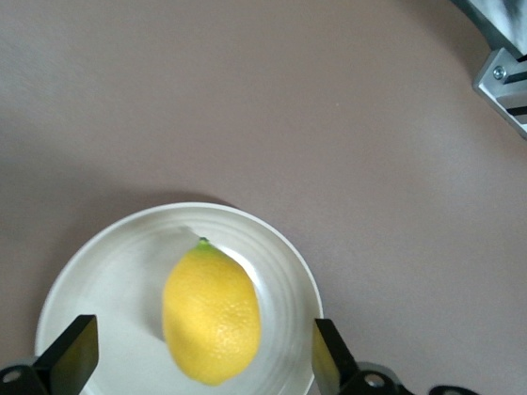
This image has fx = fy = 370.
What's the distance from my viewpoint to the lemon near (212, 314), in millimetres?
I'd say 213 millimetres.
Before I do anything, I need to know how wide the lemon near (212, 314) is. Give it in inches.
Looks like 3 inches.
